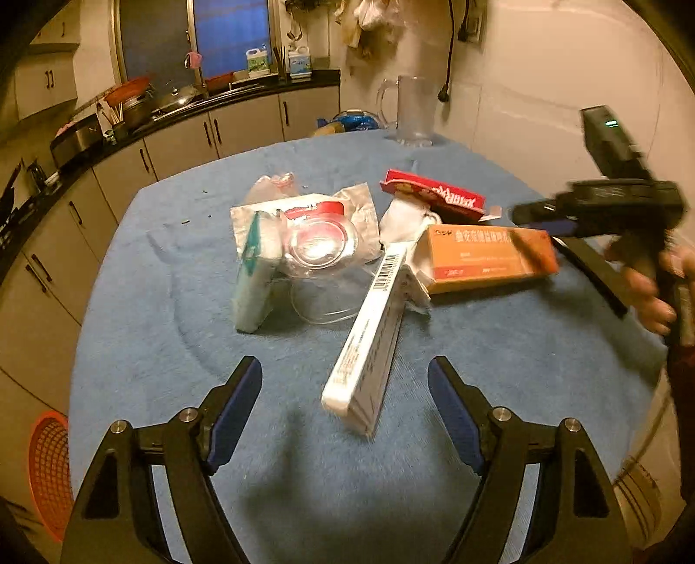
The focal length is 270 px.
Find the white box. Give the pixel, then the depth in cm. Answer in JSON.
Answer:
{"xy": [369, 342], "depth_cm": 12.5}

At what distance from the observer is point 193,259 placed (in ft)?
0.824

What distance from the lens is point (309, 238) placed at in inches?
7.75

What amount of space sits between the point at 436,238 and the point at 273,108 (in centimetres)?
136.7

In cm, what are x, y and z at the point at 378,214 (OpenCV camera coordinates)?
(3.8, -8.5, 29.6)

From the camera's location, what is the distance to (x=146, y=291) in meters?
0.221

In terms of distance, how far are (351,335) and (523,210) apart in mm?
179

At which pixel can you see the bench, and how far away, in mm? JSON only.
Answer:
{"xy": [143, 347], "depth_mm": 178}

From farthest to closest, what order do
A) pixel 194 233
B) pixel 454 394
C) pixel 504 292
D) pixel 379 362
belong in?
pixel 194 233
pixel 504 292
pixel 379 362
pixel 454 394

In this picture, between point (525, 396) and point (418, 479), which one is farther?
point (525, 396)

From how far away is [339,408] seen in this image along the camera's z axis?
0.106m

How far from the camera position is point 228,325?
0.196 m

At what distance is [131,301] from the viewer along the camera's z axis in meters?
0.212

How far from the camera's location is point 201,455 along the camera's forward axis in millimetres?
60

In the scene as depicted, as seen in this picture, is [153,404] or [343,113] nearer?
[153,404]

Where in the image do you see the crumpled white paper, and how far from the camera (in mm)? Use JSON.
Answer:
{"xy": [403, 221], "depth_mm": 230}

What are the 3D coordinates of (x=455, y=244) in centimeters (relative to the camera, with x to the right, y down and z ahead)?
(8.2, -3.4, 18.7)

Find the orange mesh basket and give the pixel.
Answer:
(47, 473)

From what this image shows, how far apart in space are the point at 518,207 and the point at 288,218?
199 mm

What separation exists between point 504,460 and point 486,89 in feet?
2.502

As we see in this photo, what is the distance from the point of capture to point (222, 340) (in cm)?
18.6
